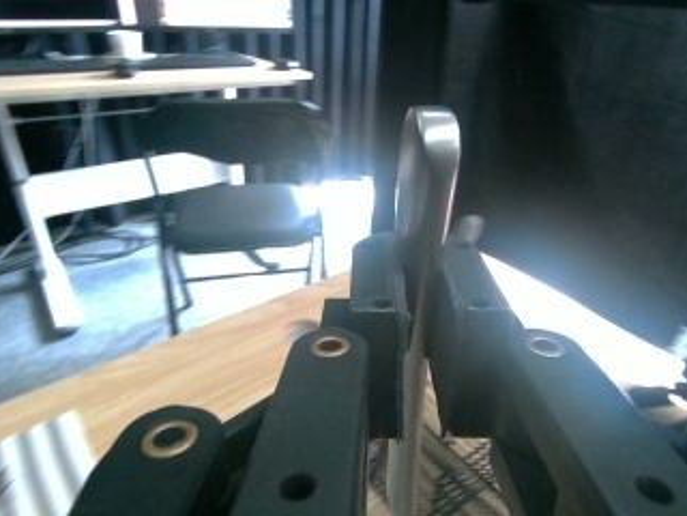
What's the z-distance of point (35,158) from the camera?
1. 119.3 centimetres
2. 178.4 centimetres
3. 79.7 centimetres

2

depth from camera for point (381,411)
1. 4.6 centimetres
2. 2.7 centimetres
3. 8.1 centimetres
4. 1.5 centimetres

3

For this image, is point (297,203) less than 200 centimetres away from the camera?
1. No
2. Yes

2

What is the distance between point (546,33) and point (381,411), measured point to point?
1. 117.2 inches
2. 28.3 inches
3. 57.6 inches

3

